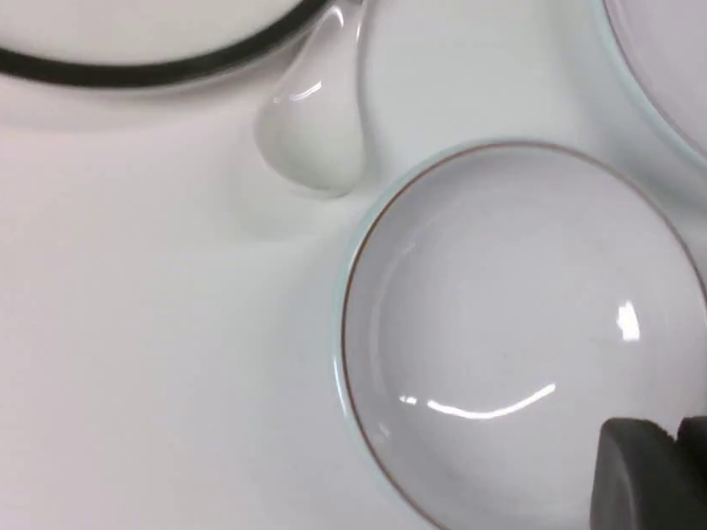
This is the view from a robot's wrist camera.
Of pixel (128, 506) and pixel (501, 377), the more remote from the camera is pixel (501, 377).
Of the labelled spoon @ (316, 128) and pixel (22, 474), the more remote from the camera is the labelled spoon @ (316, 128).
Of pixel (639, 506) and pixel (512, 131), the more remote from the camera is pixel (512, 131).
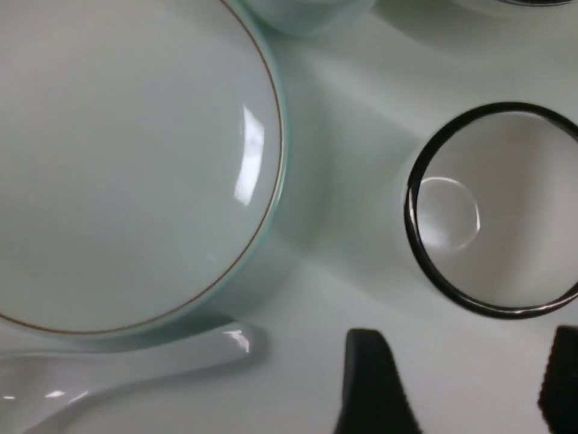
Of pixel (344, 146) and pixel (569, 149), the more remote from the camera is pixel (344, 146).
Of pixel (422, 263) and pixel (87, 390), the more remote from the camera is pixel (87, 390).
